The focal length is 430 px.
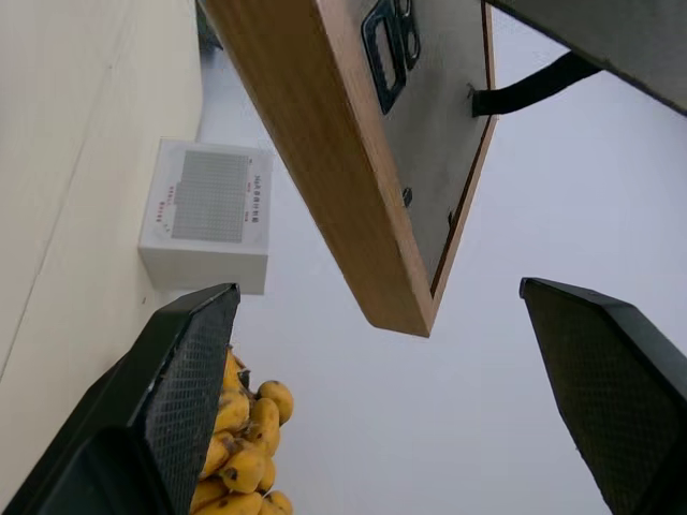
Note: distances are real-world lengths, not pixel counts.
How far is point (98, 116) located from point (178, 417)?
0.341m

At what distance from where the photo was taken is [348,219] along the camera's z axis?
0.106 metres

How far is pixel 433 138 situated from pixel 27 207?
0.234m

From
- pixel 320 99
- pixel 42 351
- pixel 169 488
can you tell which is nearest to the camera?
pixel 169 488

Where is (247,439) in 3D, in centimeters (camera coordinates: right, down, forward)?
(-9.8, 19.5, 44.7)

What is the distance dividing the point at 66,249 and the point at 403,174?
275 mm

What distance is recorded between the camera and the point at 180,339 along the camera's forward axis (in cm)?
6.9

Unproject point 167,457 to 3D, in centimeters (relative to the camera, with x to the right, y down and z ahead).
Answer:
(-2.6, 3.0, 6.3)

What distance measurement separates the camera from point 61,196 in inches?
10.93

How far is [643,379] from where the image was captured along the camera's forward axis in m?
0.063

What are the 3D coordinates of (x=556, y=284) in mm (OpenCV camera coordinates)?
(47, 6, 91)

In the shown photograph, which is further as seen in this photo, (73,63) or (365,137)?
(73,63)

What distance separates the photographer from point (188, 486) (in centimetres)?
7.0

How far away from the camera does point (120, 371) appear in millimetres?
63

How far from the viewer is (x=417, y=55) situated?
0.114m

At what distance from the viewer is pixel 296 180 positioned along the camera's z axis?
0.102 metres

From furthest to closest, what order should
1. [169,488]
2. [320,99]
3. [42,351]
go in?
1. [42,351]
2. [320,99]
3. [169,488]

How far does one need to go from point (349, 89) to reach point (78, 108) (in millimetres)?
293

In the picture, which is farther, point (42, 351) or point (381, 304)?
point (42, 351)

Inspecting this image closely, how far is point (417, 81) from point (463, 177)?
0.226 ft

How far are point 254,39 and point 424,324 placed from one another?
0.314 feet

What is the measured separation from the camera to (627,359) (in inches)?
2.63
